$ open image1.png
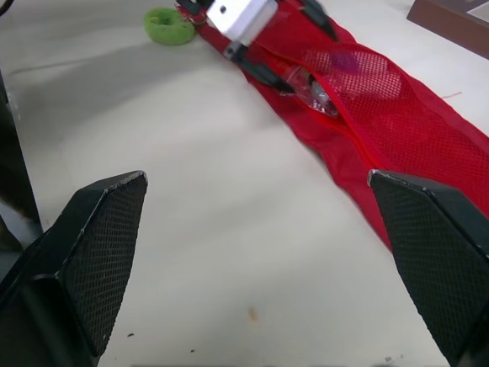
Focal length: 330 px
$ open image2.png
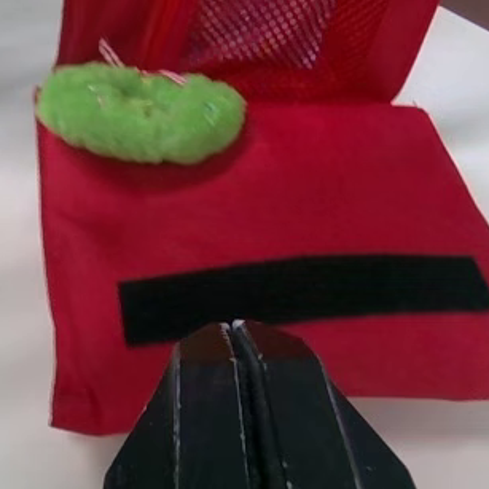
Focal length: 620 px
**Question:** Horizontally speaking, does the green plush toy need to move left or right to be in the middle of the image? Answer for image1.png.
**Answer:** right

